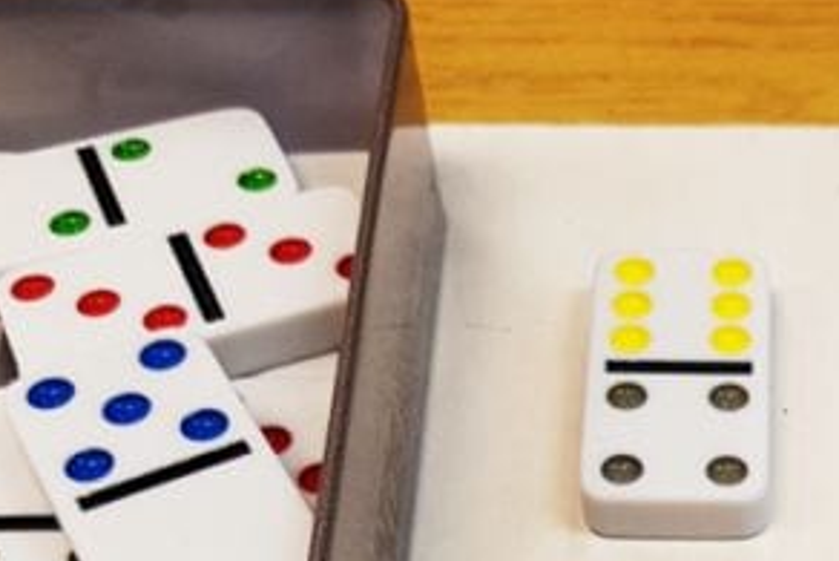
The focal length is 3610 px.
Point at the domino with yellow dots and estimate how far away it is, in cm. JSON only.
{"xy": [679, 398], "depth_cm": 46.5}
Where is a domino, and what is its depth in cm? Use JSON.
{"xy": [87, 197], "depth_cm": 48.0}
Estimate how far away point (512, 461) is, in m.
0.470
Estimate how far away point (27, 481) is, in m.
0.449
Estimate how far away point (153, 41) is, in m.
0.485
